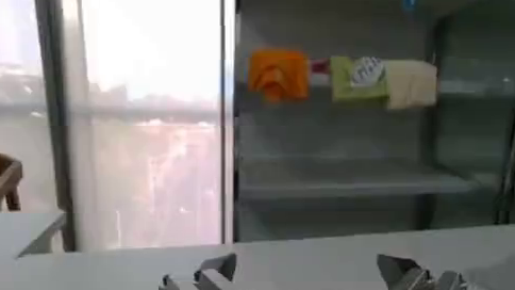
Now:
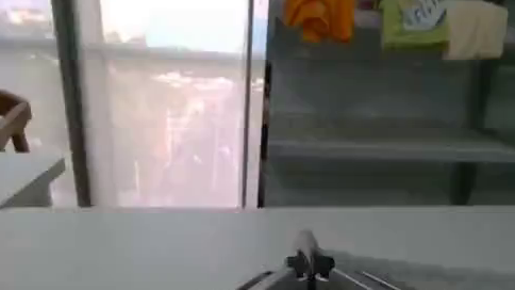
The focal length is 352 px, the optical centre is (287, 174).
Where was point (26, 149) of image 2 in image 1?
[18, 206]
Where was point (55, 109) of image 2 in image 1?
[44, 164]
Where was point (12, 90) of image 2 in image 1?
[1, 150]
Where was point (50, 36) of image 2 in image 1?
[40, 101]
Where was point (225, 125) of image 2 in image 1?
[203, 171]
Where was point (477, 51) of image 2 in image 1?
[413, 101]
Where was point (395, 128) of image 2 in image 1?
[356, 167]
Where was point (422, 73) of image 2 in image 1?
[378, 117]
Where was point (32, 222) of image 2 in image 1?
[46, 266]
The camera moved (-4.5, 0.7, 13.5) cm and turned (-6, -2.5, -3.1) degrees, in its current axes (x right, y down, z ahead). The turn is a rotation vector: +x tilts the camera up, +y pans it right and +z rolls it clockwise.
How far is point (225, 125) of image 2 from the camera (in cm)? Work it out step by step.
Match in image 1: (203, 171)
Lens distortion: small
Corrected for the turn = (203, 171) rotated by (6, 2.5, 3.1) degrees = (220, 130)
Shift in x = 220 − 225 = -5 px, too small to triangulate
Depth ≈ 152.2 cm
